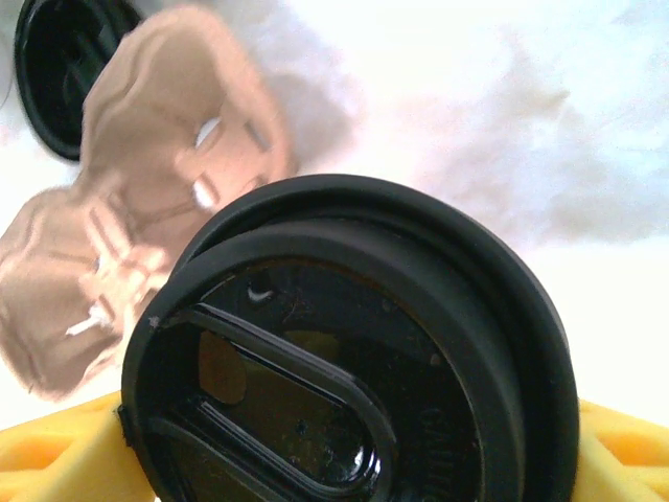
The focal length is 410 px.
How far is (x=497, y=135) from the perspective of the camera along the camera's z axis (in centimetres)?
16.4

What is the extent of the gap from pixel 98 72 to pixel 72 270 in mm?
118

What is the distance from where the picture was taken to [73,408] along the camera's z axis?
0.262 feet

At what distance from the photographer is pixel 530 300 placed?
6.5 cm

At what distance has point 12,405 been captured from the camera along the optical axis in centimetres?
30.7

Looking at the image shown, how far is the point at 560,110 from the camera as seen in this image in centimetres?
15.5

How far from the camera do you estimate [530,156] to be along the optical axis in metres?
0.16

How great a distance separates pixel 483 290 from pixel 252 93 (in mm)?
123

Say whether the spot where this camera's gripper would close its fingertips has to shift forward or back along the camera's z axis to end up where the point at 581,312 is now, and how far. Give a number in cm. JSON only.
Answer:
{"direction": "forward", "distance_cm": 6.4}

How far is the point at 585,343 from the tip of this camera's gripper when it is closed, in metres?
0.12

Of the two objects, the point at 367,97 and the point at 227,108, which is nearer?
the point at 367,97

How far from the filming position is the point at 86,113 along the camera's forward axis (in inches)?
7.50

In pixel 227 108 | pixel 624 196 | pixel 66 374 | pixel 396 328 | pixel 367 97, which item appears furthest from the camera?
pixel 66 374

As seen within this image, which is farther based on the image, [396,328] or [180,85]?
[180,85]

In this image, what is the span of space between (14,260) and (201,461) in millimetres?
211

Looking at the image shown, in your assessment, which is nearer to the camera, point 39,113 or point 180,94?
point 180,94

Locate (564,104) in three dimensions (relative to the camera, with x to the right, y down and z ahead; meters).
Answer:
(0.087, -0.057, 0.154)

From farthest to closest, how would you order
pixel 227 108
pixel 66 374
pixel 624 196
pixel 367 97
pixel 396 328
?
pixel 66 374
pixel 227 108
pixel 367 97
pixel 624 196
pixel 396 328

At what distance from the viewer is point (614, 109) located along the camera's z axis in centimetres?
14.8

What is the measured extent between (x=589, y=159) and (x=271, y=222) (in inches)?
5.20

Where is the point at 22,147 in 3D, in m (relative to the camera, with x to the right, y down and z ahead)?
(-0.216, -0.074, 0.282)

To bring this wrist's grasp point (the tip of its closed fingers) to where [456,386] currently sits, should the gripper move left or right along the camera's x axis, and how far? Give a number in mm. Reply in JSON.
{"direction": "right", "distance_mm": 18}

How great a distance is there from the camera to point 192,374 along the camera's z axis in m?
0.09

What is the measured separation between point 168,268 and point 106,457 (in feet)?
0.43

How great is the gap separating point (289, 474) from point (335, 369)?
0.02 meters

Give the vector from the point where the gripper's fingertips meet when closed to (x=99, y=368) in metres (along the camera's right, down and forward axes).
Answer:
(-0.115, 0.020, 0.105)

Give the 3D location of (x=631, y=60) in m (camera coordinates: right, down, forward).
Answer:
(0.106, -0.070, 0.145)
